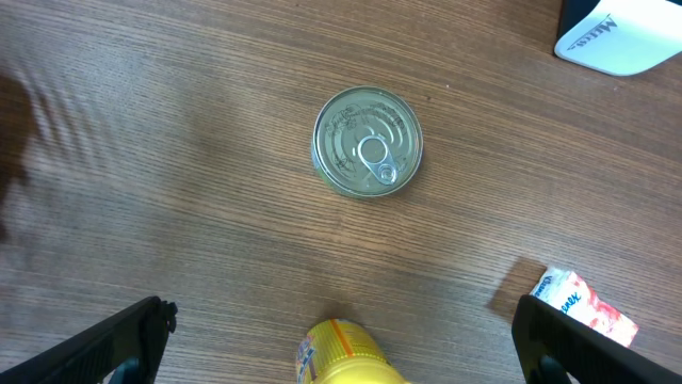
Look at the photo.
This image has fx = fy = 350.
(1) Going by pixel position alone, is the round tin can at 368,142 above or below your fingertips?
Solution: above
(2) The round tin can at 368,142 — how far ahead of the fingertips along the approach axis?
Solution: 15.5 centimetres
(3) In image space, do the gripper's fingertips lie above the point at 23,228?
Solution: no
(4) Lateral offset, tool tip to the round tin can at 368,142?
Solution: 1.8 centimetres right
